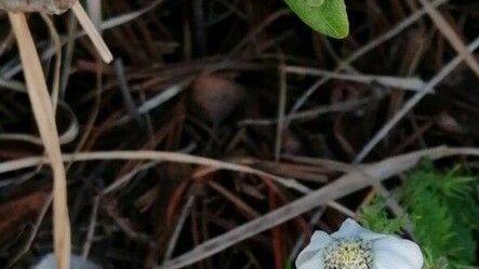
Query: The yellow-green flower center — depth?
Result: 0.309 meters
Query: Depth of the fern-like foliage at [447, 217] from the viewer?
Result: 0.369 meters
